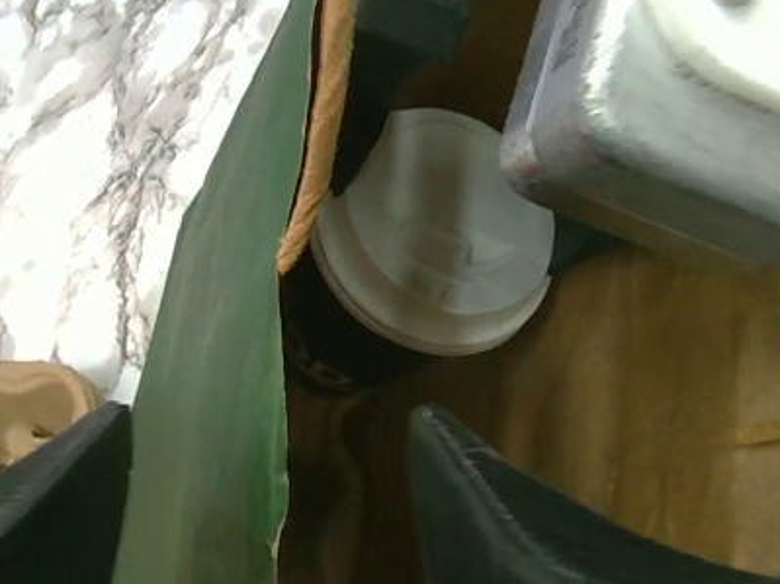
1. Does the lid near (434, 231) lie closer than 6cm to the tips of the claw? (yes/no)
No
